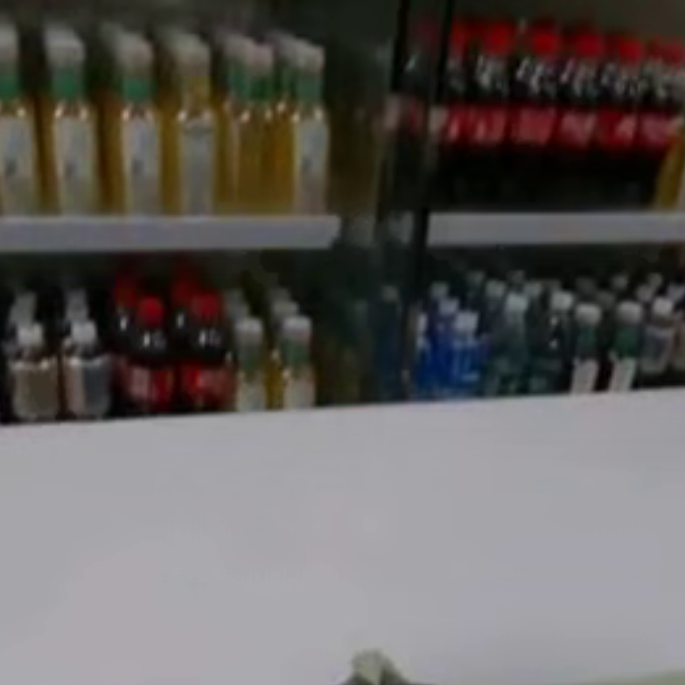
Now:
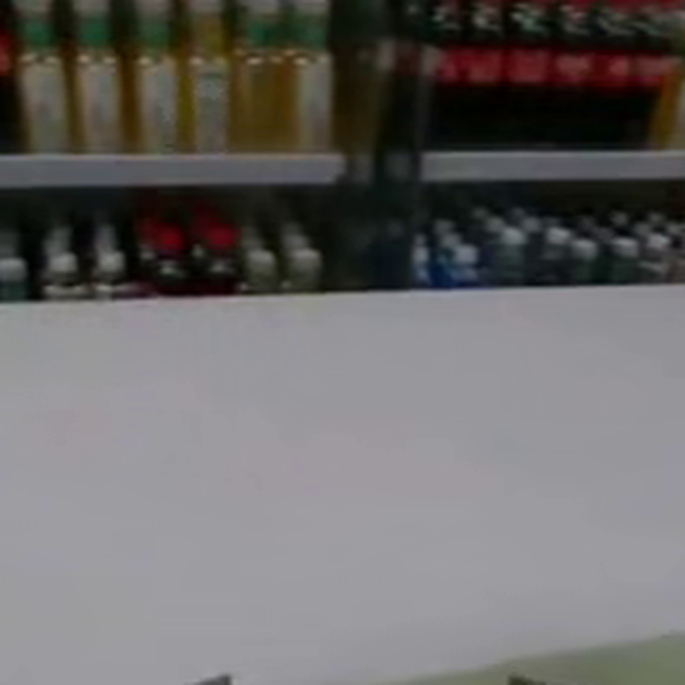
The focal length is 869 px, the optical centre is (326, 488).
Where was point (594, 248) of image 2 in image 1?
[598, 313]
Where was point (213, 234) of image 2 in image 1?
[197, 302]
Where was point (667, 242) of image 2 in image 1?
[671, 307]
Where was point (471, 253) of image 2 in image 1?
[471, 319]
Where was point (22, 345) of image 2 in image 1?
[9, 489]
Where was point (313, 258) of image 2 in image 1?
[304, 327]
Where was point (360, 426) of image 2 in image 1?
[482, 609]
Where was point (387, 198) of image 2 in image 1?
[383, 264]
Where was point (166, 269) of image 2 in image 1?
[145, 340]
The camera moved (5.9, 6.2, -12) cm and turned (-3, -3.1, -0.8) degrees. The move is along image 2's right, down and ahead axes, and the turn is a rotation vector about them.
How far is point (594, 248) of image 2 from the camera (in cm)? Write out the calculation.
In image 1: (598, 313)
Lens distortion: small
With the camera's turn undone = (598, 313) rotated by (3, 3.1, 0.8) degrees = (657, 266)
Shift in x = 657 − 594 = 63 px
Pixels from centre = 657 − 326 = 331 px
Depth = (focal length × move right − pixels from centre × move ahead) / shift = (869 × 5.9 − 331 × (-12)) / 63 = (5127.1 − (-3972)) / 63 = 9099.1 / 63 = 144.4 cm
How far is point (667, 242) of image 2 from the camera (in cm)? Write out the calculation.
In image 1: (671, 307)
Lens distortion: small
With the camera's turn undone = (671, 307) rotated by (3, 3.1, 0.8) degrees = (734, 259)
Shift in x = 734 − 667 = 67 px
Pixels from centre = 734 − 326 = 408 px
Depth = (focal length × move right − pixels from centre × move ahead) / shift = (869 × 5.9 − 408 × (-12)) / 67 = (5127.1 − (-4896)) / 67 = 10023.1 / 67 = 149.6 cm
